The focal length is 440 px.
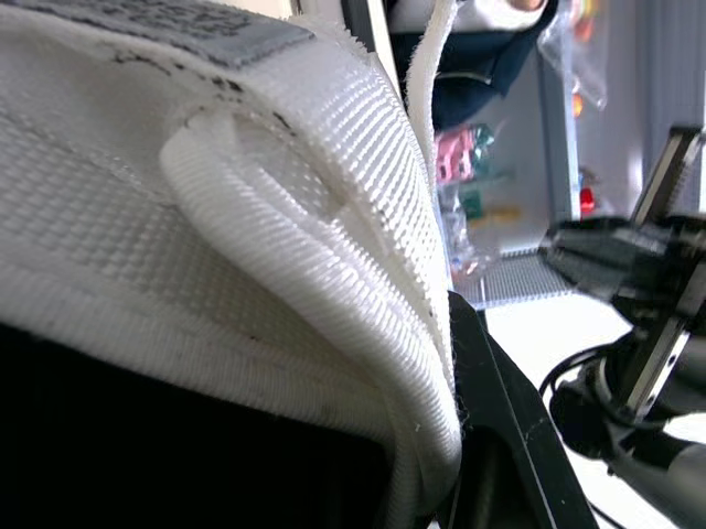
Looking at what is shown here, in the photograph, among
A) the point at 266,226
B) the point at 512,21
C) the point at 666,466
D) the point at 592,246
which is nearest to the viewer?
the point at 266,226

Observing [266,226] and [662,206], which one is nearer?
[266,226]

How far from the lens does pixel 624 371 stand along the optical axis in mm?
189

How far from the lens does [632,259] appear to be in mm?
160

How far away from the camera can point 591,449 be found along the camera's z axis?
32.3cm

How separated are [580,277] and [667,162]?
6.5 cm

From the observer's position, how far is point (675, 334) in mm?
171

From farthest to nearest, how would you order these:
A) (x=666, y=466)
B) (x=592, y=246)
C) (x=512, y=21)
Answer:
(x=512, y=21)
(x=666, y=466)
(x=592, y=246)

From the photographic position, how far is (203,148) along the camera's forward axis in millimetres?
50

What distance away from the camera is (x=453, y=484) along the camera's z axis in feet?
0.191

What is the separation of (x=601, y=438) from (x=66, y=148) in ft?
1.210

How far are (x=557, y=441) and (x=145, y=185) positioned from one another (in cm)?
6.6

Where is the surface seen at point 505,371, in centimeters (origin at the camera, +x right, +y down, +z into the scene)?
(2.4, 1.7, 7.0)

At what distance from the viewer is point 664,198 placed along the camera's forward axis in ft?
0.573

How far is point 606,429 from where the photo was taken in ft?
1.023

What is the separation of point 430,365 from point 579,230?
12.5cm

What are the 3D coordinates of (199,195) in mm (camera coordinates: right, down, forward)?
(-18, -8, 50)

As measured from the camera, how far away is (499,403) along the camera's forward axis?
0.207 feet

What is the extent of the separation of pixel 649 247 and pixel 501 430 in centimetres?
13.7

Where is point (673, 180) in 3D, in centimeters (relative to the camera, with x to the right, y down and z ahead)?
(12.9, -3.5, 17.4)

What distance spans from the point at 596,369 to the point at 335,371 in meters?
0.236

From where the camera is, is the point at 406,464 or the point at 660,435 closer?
the point at 406,464

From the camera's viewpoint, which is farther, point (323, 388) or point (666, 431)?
point (666, 431)
